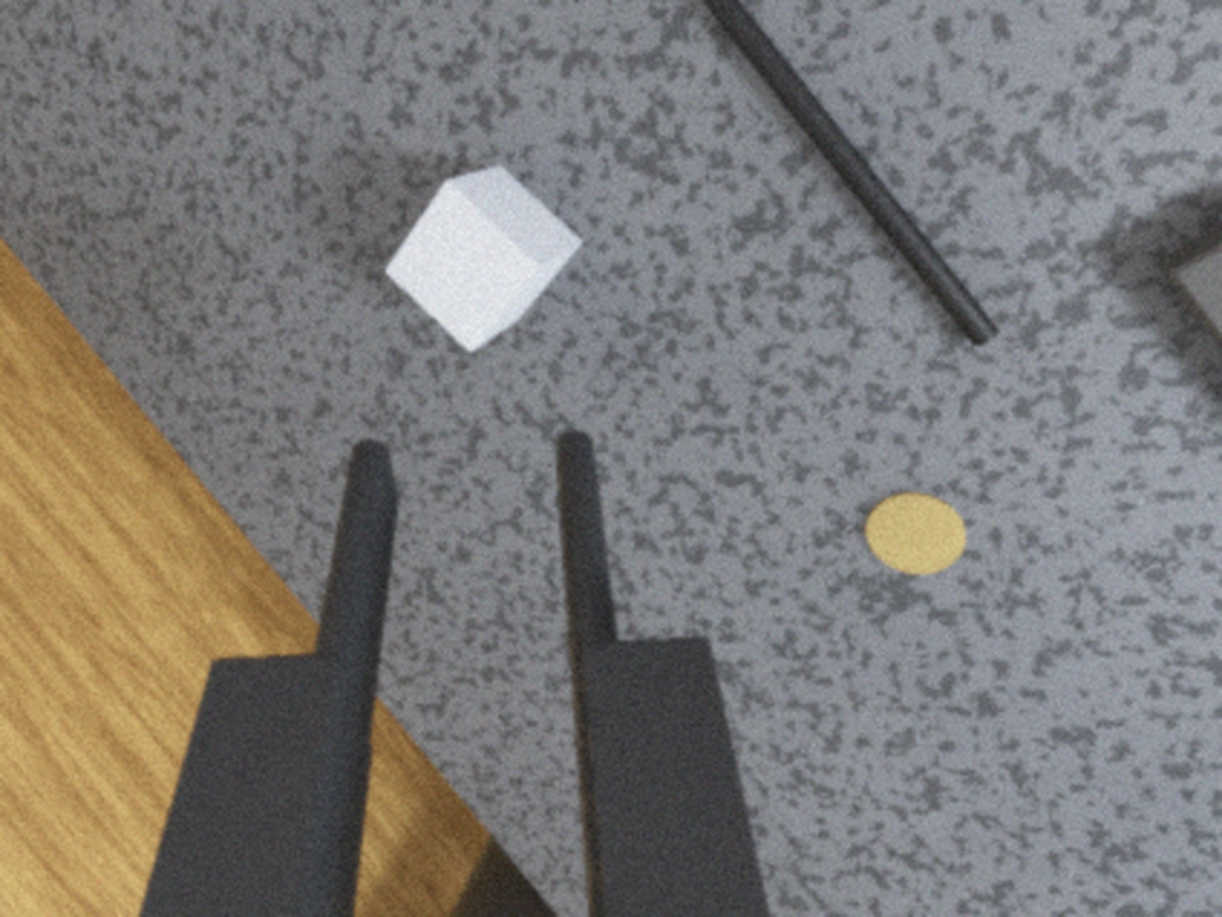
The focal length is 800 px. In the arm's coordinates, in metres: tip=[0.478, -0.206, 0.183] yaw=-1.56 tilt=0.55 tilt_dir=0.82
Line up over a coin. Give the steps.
Coin: pixel (915, 532)
Spot straight below the gripper: (629, 313)
Gap right in the image ≈ 0.082 m
Gap up in the image ≈ -0.056 m
Image right, in the arm's axes = (cos(yaw), sin(yaw)) = (cos(-1.56), sin(-1.56)) = (0.011, -1.000)
Image up, in the arm's axes = (-sin(yaw), cos(yaw)) = (1.000, 0.011)
Move = gap right · image right + gap up · image up = 0.082 · (0.011, -1.000) + (-0.056) · (1.000, 0.011) = (-0.055, -0.083) m
Goal = tip + move = (0.478, -0.206) + (-0.055, -0.083) = (0.423, -0.289) m
Distance to move = √((-0.055)² + (-0.083)²) = 0.100 m
Already lined up (within 0.02 m)? 0.100 ≥ 0.02, so no
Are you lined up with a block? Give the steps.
Block: pixel (482, 255)
Spot straight below the gripper: (629, 313)
Gap right in the image ≈ -0.031 m
Gap up in the image ≈ 0.022 m
Image right, in the arm's axes = (cos(yaw), sin(yaw)) = (cos(-1.56), sin(-1.56)) = (0.011, -1.000)
Image up, in the arm's axes = (-sin(yaw), cos(yaw)) = (1.000, 0.011)
Move = gap right · image right + gap up · image up = -0.031 · (0.011, -1.000) + 0.022 · (1.000, 0.011) = (0.022, 0.031) m
Goal = tip + move = (0.478, -0.206) + (0.022, 0.031) = (0.500, -0.175) m
Distance to move = √(0.022² + 0.031²) = 0.038 m
Lined up (within 0.02 m)? 0.038 ≥ 0.02, so no
